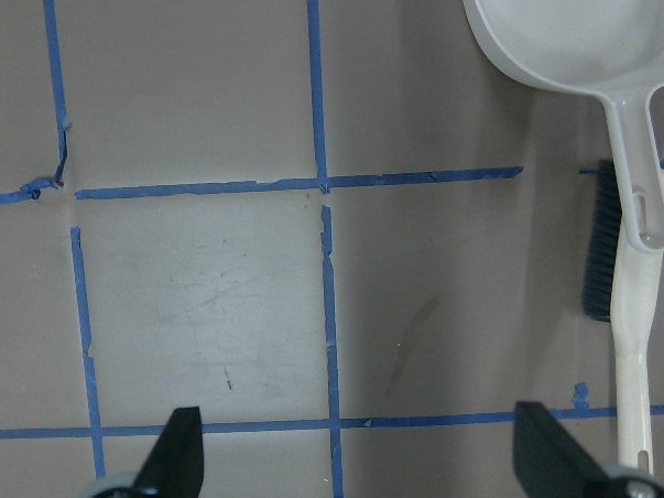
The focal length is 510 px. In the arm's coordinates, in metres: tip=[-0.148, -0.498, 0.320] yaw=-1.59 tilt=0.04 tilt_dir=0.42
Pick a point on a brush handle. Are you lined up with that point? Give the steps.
Brush handle: pixel (638, 269)
Where the gripper would land: (335, 268)
Error right in the image: about 0.252 m
Error up in the image: about 0.001 m
Image right, in the arm's axes = (cos(yaw), sin(yaw)) = (cos(-1.59), sin(-1.59)) = (-0.019, -1.000)
Image up, in the arm's axes = (-sin(yaw), cos(yaw)) = (1.000, -0.019)
Move = error right * image right + error up * image up = 0.252 * (-0.019, -1.000) + 0.001 * (1.000, -0.019) = (-0.004, -0.252) m
New position = tip + move = (-0.148, -0.498) + (-0.004, -0.252) = (-0.152, -0.750) m
Length of the move = sqrt((-0.004)^2 + (-0.252)^2) = 0.252 m
Lined up (within 0.02 m)? 0.252 >= 0.02, so no
